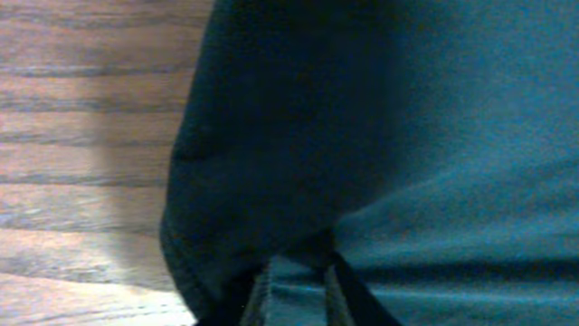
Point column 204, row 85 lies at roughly 7.9 cm from the camera.
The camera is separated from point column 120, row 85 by 7.8 cm.
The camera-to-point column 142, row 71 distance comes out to 7.8 cm.
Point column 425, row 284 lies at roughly 10.0 cm from the camera.
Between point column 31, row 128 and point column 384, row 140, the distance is 9.7 cm.
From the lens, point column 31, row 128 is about 7.7 cm away.
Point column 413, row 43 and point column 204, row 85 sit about 5.9 cm from each other.
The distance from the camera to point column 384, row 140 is 8.7 cm.
